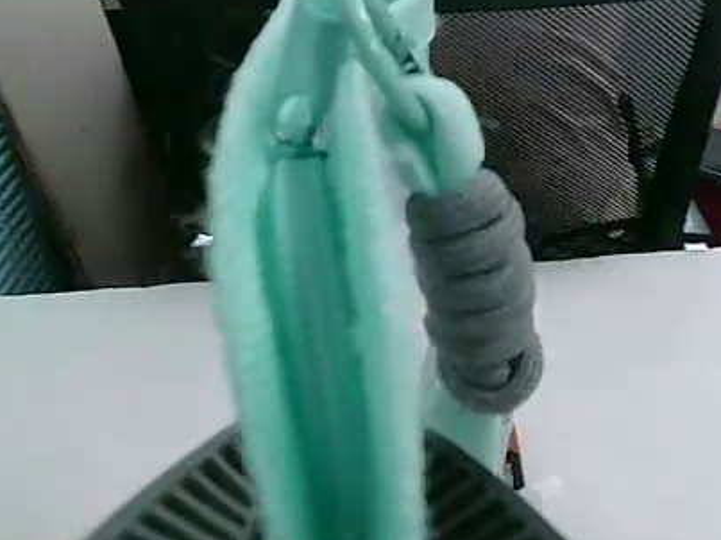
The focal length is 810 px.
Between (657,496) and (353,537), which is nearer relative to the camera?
(353,537)

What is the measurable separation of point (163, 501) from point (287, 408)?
0.074 ft

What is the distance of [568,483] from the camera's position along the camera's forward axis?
1.163ft

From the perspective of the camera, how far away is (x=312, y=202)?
3.72 inches

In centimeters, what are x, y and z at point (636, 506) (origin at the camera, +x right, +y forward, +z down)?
(11.4, 34.3, 9.8)

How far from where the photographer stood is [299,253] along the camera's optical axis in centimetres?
9.4

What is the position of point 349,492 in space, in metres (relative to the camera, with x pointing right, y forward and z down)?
(-0.001, 0.095, 0.026)

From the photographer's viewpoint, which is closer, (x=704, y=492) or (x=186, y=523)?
(x=186, y=523)

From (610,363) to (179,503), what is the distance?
34.0 centimetres

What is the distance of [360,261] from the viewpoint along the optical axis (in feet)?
0.304

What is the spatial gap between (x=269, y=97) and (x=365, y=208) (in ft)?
0.059

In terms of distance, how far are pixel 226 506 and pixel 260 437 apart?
16mm

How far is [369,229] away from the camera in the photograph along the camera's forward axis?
0.093 m

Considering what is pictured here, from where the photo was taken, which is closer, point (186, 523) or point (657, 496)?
point (186, 523)

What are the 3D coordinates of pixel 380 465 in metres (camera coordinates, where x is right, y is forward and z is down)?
(0.002, 0.092, 0.022)

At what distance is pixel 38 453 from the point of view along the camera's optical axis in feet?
1.232

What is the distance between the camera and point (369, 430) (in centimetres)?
9.3

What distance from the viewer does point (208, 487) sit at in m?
0.105

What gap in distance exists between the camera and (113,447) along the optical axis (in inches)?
14.81

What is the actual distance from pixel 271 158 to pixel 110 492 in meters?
0.300
